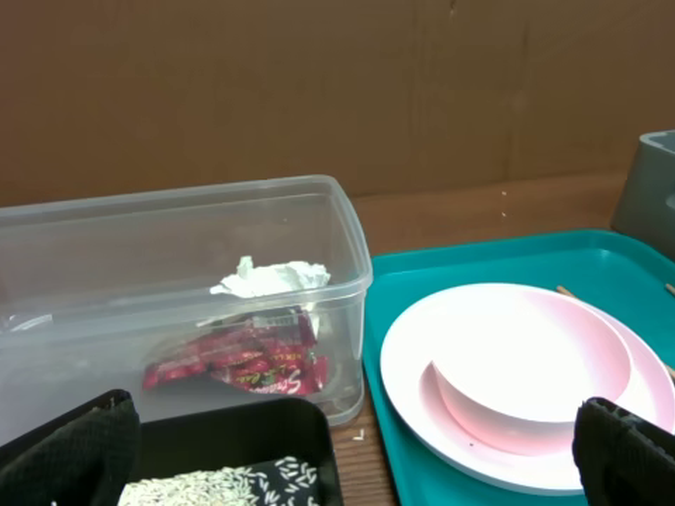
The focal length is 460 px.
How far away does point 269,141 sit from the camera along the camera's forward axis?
0.58m

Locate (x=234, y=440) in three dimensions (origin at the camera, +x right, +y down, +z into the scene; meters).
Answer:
(-0.059, 0.108, 0.265)

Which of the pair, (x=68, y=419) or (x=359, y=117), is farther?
(x=359, y=117)

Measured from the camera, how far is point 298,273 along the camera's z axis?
0.37 meters

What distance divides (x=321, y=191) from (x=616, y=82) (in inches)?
18.56

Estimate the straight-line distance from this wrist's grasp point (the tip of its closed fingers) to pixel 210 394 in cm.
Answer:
19.8

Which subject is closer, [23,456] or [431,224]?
[23,456]

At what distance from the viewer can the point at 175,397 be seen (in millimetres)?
268

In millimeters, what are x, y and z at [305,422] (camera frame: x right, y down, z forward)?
(-18, 98, 264)

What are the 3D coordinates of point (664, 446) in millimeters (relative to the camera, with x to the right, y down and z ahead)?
(51, 30, 69)

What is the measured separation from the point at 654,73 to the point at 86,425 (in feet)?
2.46

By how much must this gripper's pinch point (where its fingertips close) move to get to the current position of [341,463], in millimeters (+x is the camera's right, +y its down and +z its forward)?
(-1, 93, 179)

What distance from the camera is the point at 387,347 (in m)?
0.32

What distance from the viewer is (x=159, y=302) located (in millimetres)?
425

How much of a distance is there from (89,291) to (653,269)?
525mm

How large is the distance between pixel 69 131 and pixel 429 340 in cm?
49.2

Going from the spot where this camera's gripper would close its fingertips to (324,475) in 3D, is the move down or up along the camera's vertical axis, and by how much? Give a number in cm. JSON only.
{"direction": "down", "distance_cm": 8.7}

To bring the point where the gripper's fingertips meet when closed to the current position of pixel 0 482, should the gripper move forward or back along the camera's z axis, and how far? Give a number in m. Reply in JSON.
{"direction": "back", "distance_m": 0.033}

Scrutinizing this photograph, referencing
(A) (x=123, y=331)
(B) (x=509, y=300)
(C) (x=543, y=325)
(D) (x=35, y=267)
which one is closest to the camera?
(A) (x=123, y=331)

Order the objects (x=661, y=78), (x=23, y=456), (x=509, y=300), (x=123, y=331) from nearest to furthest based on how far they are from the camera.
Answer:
(x=23, y=456)
(x=123, y=331)
(x=509, y=300)
(x=661, y=78)

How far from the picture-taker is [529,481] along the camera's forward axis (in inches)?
9.31

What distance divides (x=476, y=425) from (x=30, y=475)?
0.753 ft

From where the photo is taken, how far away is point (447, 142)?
1.988 ft

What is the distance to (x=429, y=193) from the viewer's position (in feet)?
2.05

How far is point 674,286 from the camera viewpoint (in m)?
0.39

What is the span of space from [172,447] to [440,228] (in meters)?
0.37

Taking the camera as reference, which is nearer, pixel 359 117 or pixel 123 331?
pixel 123 331
